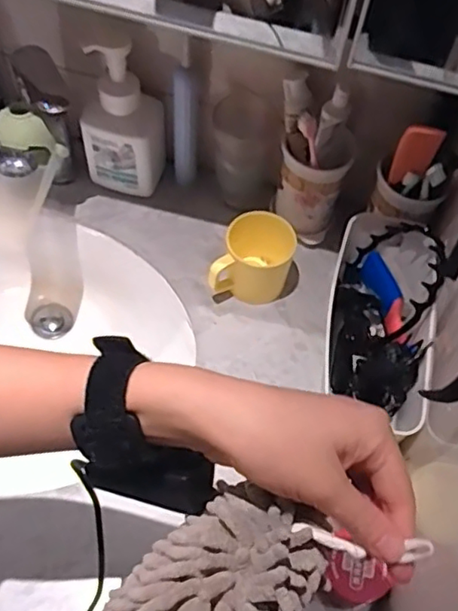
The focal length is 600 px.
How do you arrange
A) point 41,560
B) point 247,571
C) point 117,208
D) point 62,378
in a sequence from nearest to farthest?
point 247,571, point 62,378, point 41,560, point 117,208

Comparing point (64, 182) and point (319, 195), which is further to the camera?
point (64, 182)

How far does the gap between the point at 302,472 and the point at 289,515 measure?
46 mm

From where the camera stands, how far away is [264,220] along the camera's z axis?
702 millimetres

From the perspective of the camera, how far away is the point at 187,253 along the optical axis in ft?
2.516

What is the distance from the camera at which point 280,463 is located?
258mm

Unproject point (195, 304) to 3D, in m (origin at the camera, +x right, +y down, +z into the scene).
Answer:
(-0.039, 0.001, 0.719)

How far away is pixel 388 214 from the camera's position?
27.67 inches

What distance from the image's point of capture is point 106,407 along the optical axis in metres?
0.281

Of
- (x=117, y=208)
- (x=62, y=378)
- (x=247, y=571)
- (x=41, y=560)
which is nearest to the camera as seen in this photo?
(x=247, y=571)

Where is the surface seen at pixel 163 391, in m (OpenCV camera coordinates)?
(-0.030, 0.040, 0.274)

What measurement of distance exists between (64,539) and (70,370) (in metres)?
0.326

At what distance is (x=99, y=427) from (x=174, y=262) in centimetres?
48.6

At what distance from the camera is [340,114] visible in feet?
2.142

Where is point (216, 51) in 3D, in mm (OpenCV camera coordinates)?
(-12, -279, 731)

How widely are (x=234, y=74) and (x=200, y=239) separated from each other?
0.624 feet

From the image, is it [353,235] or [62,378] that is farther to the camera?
[353,235]

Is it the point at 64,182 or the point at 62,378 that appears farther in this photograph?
the point at 64,182

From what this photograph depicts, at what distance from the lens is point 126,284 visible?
33.66 inches

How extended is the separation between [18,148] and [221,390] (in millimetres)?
497

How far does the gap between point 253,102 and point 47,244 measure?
1.071 ft

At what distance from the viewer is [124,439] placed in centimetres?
28.3

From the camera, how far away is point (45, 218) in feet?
2.580
